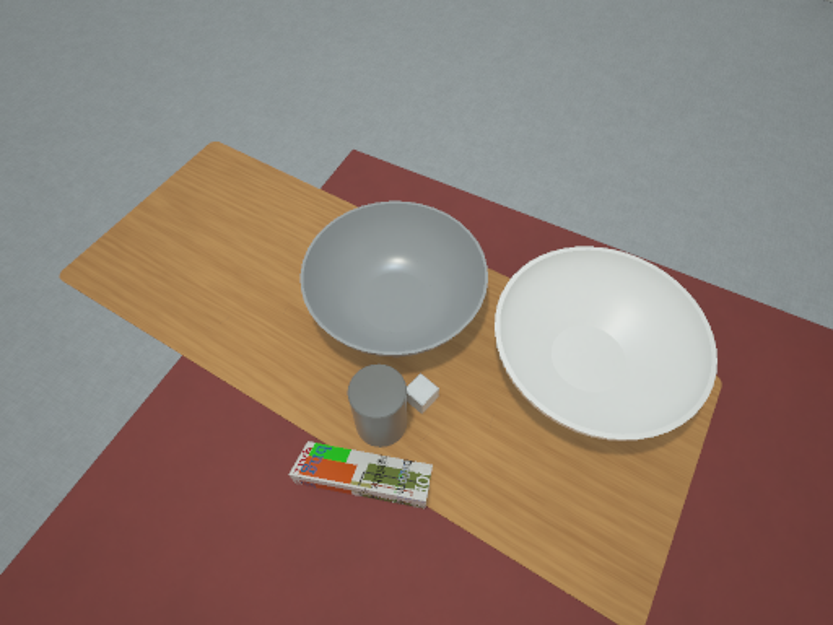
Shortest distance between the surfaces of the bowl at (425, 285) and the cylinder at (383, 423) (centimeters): 1.8 cm
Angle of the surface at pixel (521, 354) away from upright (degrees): 55 deg
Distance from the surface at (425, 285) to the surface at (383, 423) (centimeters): 19.9 cm
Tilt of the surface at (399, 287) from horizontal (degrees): 0 deg
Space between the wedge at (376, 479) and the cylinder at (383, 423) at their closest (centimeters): 0.7 cm
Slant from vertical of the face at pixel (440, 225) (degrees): 24 deg
